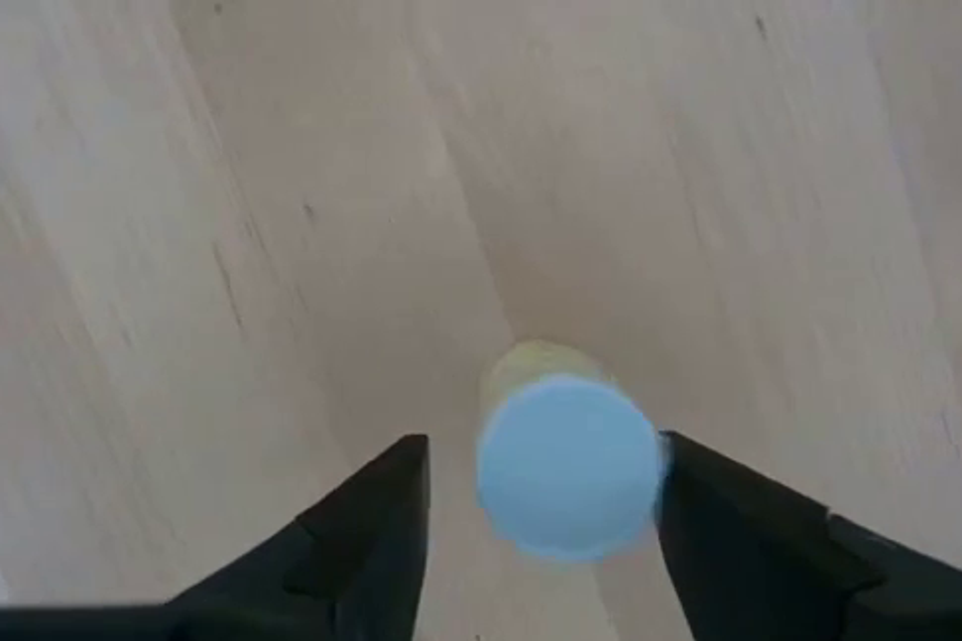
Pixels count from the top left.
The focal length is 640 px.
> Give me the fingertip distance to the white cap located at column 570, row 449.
Approximately 1.0 in.
